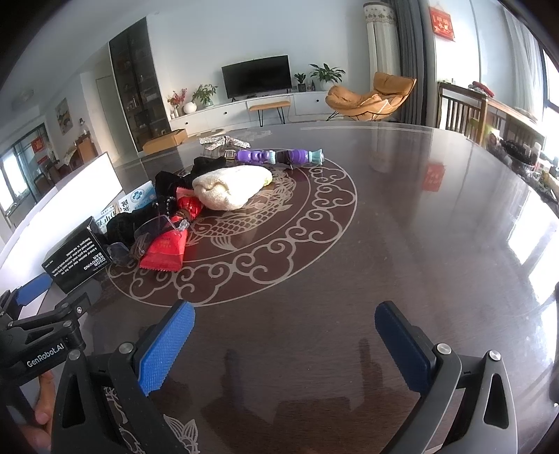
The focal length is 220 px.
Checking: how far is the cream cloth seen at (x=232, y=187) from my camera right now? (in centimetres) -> 20.8
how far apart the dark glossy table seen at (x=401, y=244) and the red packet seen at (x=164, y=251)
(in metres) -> 0.221
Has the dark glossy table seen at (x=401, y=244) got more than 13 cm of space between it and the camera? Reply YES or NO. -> YES
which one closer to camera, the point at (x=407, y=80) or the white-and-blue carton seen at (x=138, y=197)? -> white-and-blue carton seen at (x=138, y=197)
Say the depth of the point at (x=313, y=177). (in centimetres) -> 28.0
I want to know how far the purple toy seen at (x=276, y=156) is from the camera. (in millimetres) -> 295
